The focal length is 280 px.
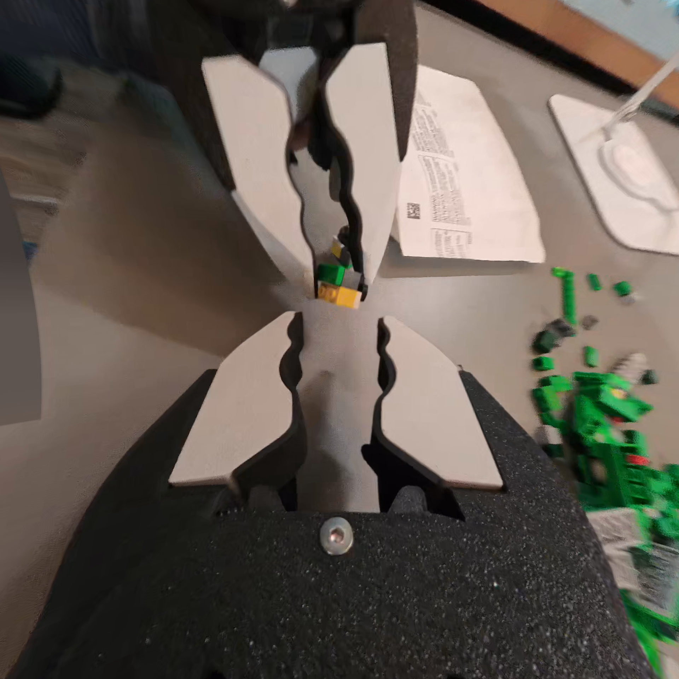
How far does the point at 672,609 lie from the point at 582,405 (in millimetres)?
107

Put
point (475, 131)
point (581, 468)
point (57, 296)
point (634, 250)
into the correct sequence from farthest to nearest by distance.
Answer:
point (634, 250), point (475, 131), point (581, 468), point (57, 296)

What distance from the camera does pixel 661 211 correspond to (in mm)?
338

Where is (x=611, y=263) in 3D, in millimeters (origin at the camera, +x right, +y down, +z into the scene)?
(268, -74, 280)

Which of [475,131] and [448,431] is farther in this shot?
[475,131]

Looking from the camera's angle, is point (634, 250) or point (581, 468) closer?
point (581, 468)

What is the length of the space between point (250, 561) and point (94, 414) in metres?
0.121

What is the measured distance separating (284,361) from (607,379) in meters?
0.227

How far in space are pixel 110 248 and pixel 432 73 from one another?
0.316 meters

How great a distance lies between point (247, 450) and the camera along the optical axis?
0.068 metres

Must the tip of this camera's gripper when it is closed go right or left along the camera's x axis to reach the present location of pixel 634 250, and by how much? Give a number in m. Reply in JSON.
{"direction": "right", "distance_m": 0.310}

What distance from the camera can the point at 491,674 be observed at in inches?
1.44

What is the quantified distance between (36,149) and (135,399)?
1.167 meters

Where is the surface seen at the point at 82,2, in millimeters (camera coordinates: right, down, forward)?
(-126, -166, 140)

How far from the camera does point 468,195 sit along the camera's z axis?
8.38 inches

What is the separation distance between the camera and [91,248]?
14.7 cm

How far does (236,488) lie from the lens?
0.062 metres

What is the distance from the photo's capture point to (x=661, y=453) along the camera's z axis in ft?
0.712

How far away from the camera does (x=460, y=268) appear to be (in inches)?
8.57

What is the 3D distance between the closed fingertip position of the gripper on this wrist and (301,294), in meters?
0.041

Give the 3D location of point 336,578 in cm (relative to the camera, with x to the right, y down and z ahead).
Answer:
(0.0, 3.7, 4.5)

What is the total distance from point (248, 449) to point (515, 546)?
0.057 m

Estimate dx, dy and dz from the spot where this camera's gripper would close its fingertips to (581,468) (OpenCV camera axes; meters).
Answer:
(0.150, 0.090, 0.035)

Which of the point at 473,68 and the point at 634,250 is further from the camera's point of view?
the point at 473,68

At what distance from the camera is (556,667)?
1.46 inches

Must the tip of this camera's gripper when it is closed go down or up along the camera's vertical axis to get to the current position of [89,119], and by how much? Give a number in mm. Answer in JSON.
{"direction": "up", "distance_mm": 608}

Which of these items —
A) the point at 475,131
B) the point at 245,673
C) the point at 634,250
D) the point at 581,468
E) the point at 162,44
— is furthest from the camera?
the point at 634,250
